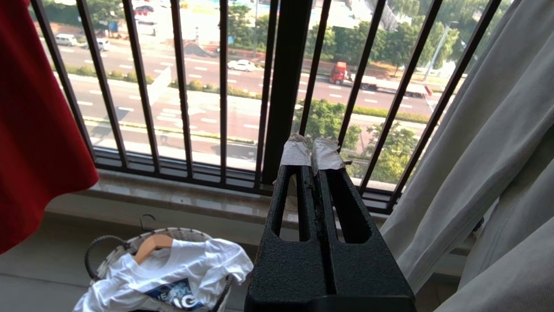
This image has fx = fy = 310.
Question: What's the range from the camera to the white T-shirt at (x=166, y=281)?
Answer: about 83.4 centimeters

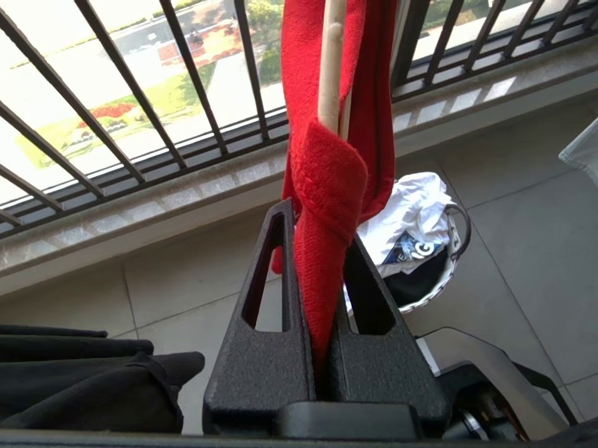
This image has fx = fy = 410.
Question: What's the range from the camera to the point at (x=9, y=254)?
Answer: about 118.4 centimeters

